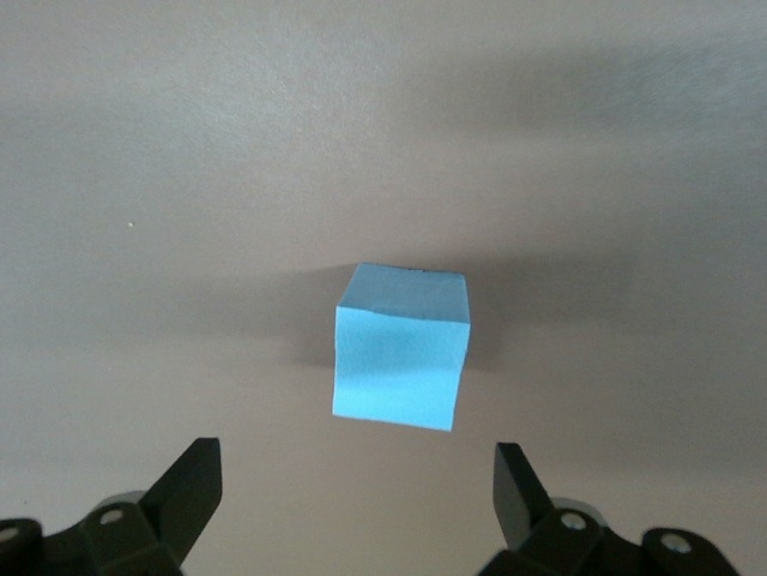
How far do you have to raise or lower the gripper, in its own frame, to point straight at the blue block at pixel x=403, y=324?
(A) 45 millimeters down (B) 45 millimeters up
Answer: (B) 45 millimeters up
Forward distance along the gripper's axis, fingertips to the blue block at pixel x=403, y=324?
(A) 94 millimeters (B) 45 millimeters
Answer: (B) 45 millimeters
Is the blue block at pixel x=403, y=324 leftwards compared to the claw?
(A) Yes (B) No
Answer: (B) No
